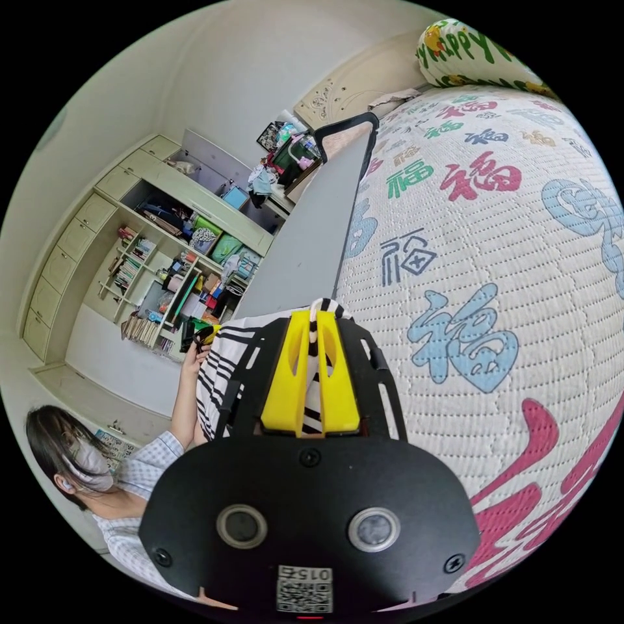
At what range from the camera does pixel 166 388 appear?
6.442 ft

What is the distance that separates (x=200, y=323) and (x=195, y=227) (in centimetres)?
127.5

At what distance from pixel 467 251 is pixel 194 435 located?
783 millimetres

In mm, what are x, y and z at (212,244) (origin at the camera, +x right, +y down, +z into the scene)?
(-1310, -923, 2062)

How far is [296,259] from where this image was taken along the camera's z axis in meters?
0.402

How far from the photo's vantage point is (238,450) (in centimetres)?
4.4

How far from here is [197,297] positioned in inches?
85.81

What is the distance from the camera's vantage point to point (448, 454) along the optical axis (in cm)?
7.9

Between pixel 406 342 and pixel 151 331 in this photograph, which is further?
pixel 151 331

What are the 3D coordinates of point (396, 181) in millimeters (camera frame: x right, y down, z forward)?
(155, -251, 265)

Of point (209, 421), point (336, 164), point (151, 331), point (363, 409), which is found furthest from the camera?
point (151, 331)

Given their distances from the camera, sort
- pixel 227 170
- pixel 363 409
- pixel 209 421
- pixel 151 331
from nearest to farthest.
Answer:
1. pixel 363 409
2. pixel 209 421
3. pixel 151 331
4. pixel 227 170

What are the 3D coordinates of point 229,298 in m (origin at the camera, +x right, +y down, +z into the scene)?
(-1.106, -0.238, 2.272)

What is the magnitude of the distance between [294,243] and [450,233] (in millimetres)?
399

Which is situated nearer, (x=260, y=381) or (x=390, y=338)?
(x=260, y=381)

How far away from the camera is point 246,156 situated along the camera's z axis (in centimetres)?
179.1

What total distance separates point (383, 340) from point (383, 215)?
8.02 inches

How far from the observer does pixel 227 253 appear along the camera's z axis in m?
2.193

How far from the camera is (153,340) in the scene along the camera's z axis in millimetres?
1543

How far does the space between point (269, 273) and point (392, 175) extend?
0.406 meters

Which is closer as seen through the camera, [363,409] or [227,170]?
[363,409]

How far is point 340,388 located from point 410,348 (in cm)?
9.9

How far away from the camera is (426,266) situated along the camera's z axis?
0.520 feet
